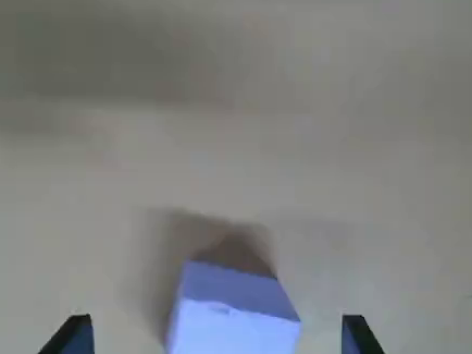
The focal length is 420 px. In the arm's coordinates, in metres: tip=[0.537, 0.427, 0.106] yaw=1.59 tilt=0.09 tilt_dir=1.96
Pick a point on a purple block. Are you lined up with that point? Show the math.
Purple block: at (234, 331)
Spot straight below the gripper: (216, 248)
Error right in the picture ≈ 0.008 m
Error up in the picture ≈ -0.023 m
Picture right, in the arm's axes = (cos(yaw), sin(yaw)) = (cos(1.59), sin(1.59)) = (-0.019, 1.000)
Picture up, in the arm's axes = (-sin(yaw), cos(yaw)) = (-1.000, -0.019)
Move = error right × picture right + error up × picture up = 0.008 × (-0.019, 1.000) + (-0.023) × (-1.000, -0.019) = (0.023, 0.008) m
Goal = tip + move = (0.537, 0.427) + (0.023, 0.008) = (0.560, 0.435) m
Distance to move = √(0.023² + 0.008²) = 0.024 m
Lined up (within 0.02 m)? 0.024 ≥ 0.02, so no
